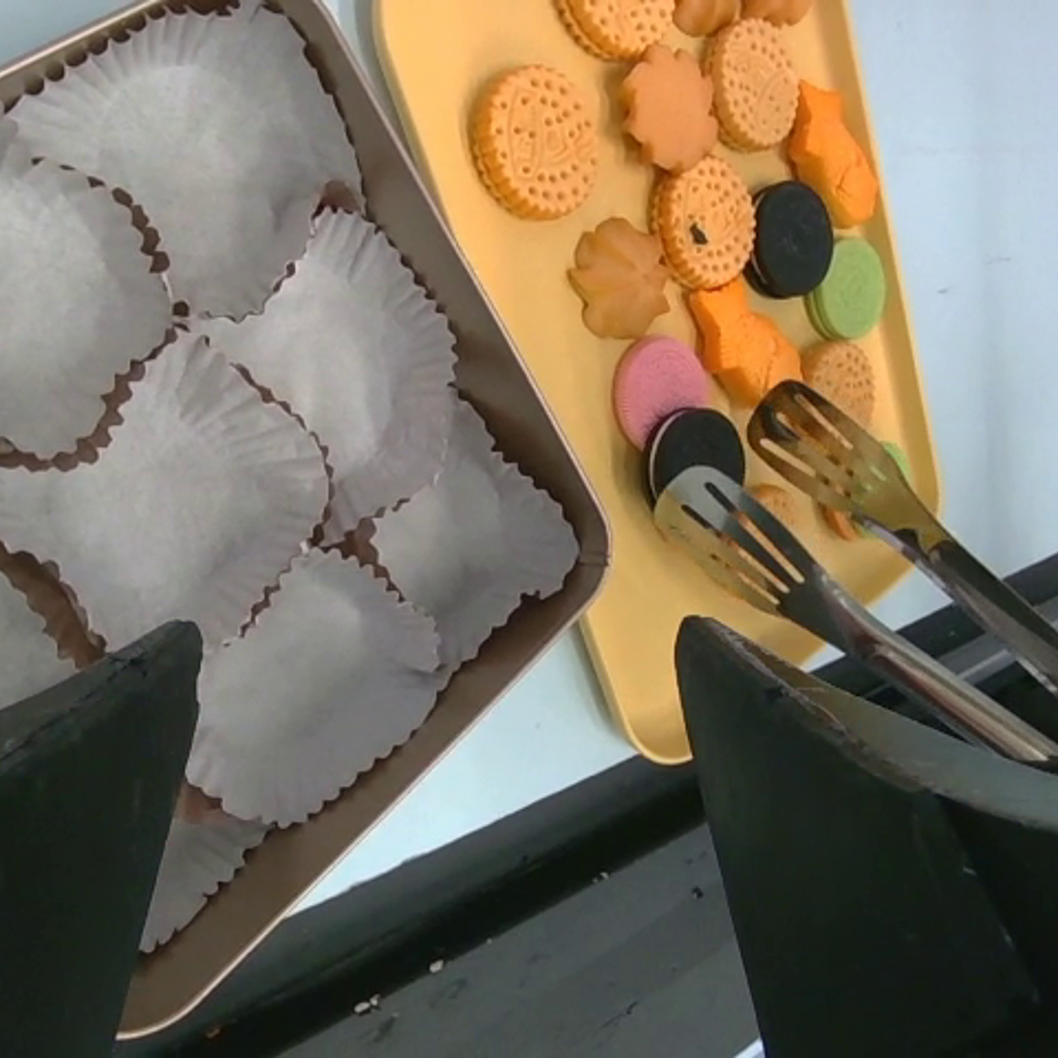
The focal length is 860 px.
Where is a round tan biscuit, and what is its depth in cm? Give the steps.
Location: (534, 122)
Endpoints: (534, 67), (534, 219)
Apparent size = 219 - 67 = 152 px
Real size ~ 4.7 cm
Depth = focal length * real size / apparent size = 860 * 4.7 / 152 = 26.6 cm
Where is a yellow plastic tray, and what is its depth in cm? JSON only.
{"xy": [441, 49], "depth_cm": 26.9}
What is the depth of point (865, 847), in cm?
8.4
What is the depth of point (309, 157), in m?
0.232
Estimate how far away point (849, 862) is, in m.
0.087
